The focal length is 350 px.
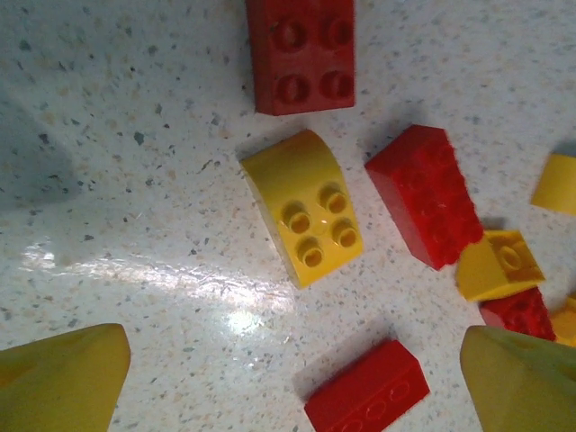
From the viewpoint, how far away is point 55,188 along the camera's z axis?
0.12m

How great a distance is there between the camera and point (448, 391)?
0.24 metres

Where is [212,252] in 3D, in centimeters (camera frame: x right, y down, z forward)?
(-3.1, 1.5, 14.3)

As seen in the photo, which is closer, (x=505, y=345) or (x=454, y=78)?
(x=505, y=345)

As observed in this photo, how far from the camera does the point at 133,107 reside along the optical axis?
116 millimetres

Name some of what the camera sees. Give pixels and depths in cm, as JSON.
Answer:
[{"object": "bench", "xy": [135, 135], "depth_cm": 11.9}, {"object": "yellow brick", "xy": [306, 216], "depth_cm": 12.8}]

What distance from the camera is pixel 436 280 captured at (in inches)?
7.91

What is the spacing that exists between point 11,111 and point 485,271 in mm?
216

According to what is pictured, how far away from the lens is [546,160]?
20.4 centimetres

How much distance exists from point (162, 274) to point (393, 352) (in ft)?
0.43

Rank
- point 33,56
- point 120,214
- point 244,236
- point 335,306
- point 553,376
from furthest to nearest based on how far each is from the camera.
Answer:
1. point 335,306
2. point 244,236
3. point 120,214
4. point 33,56
5. point 553,376

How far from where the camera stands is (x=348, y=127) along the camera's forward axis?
0.15 meters

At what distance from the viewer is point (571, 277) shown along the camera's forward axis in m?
0.26

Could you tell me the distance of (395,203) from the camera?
15.8cm

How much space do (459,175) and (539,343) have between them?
9.2cm

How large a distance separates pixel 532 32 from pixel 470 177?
74 mm

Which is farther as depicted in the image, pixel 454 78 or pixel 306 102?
pixel 454 78

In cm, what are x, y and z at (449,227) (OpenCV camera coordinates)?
(7.5, 0.5, 16.3)
